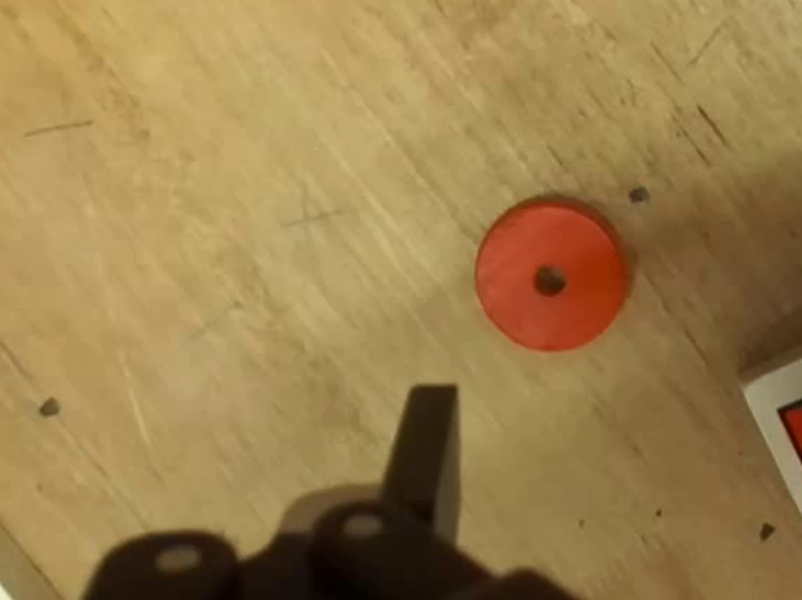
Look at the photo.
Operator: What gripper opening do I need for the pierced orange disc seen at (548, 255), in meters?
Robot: I'd estimate 0.036 m.
